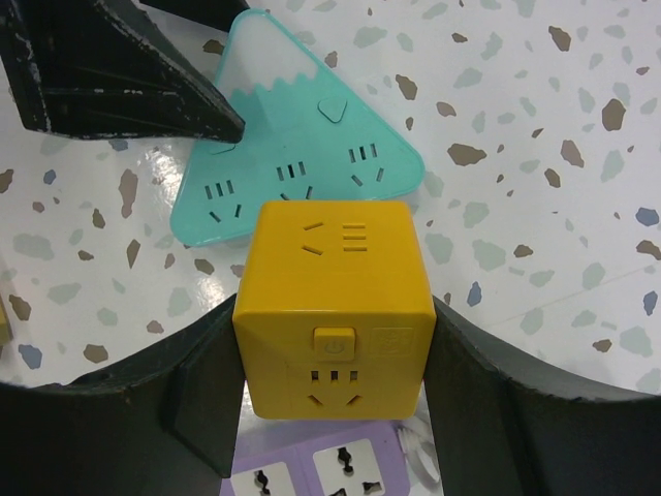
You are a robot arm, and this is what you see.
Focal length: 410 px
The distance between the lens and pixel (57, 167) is 26.0 centimeters.
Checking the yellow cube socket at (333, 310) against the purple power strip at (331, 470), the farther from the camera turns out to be the purple power strip.
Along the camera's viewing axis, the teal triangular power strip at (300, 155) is 22.7 centimeters out.
